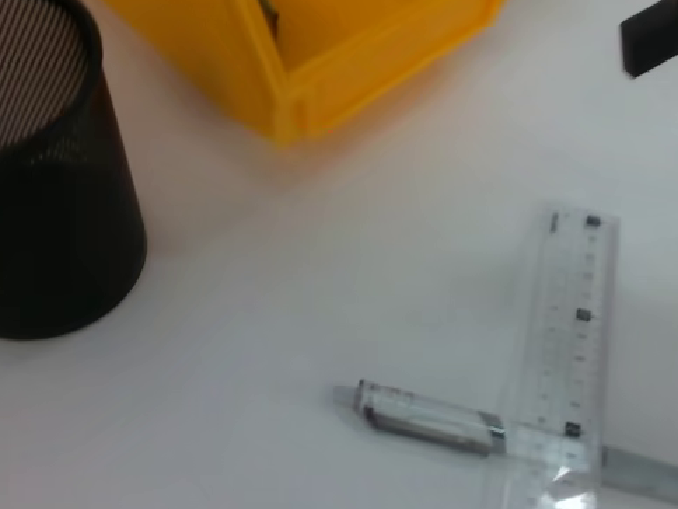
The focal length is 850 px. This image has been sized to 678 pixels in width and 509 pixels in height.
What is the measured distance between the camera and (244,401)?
0.984 feet

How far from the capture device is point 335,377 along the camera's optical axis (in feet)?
1.007

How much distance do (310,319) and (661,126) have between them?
18.4cm

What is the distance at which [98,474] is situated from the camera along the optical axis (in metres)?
0.283

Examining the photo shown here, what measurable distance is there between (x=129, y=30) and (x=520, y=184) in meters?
0.192

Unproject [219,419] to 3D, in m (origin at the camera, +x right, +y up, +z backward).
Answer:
(-0.042, -0.058, -0.296)

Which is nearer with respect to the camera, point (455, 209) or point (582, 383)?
point (582, 383)

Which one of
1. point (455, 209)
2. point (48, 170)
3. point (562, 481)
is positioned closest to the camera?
point (48, 170)

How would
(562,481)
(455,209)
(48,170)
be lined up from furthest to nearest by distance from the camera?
(455,209)
(562,481)
(48,170)

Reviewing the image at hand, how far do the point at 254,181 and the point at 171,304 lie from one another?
6.6 centimetres

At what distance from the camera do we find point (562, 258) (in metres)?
0.341

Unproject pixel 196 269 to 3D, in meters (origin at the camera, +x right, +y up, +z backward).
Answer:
(-0.055, -0.006, -0.329)

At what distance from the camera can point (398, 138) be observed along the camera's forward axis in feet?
1.222

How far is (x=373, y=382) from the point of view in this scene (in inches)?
12.09

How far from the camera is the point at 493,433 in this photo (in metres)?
0.293

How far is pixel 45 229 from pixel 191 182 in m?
0.098

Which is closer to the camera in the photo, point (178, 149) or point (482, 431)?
point (482, 431)

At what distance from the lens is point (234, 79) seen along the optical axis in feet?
1.063

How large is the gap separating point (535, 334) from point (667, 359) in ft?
0.160

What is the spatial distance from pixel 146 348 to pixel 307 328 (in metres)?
0.059

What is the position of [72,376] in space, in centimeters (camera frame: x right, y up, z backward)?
(-9.5, -4.3, -30.2)

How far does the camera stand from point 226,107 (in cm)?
35.2

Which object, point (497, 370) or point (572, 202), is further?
point (572, 202)
